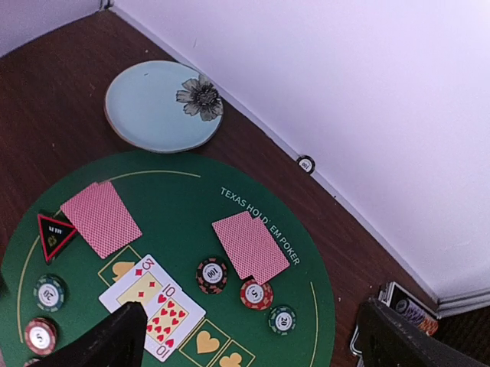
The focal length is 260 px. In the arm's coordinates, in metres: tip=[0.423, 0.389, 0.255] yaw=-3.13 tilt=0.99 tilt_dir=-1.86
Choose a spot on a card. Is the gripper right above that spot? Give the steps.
Card: pixel (174, 315)
Going straight down, the gripper lands at: (173, 314)
Gap right in the image ~ 0.001 m
Gap up in the image ~ -0.001 m
Image right, in the arm's axes = (cos(yaw), sin(yaw)) = (cos(-3.13), sin(-3.13)) = (-1.000, -0.012)
Image up, in the arm's axes = (-sin(yaw), cos(yaw)) = (0.012, -1.000)
Move = gap right * image right + gap up * image up = 0.001 * (-1.000, -0.012) + (-0.001) * (0.012, -1.000) = (-0.001, 0.001) m
Goal = tip + move = (0.423, 0.389) + (-0.001, 0.001) = (0.422, 0.390) m
Distance to move = sqrt((-0.001)**2 + 0.001**2) = 0.001 m
Lined up (within 0.02 m)? 0.001 < 0.02, so yes
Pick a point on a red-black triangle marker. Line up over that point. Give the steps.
Red-black triangle marker: pixel (57, 232)
Going straight down, the gripper lands at: (173, 314)
Gap right in the image ~ -0.158 m
Gap up in the image ~ 0.076 m
Image right, in the arm's axes = (cos(yaw), sin(yaw)) = (cos(-3.13), sin(-3.13)) = (-1.000, -0.012)
Image up, in the arm's axes = (-sin(yaw), cos(yaw)) = (0.012, -1.000)
Move = gap right * image right + gap up * image up = -0.158 * (-1.000, -0.012) + 0.076 * (0.012, -1.000) = (0.159, -0.074) m
Goal = tip + move = (0.423, 0.389) + (0.159, -0.074) = (0.582, 0.315) m
Distance to move = sqrt(0.159**2 + (-0.074)**2) = 0.175 m
Lined up before the move (within 0.02 m)? 0.175 >= 0.02, so no
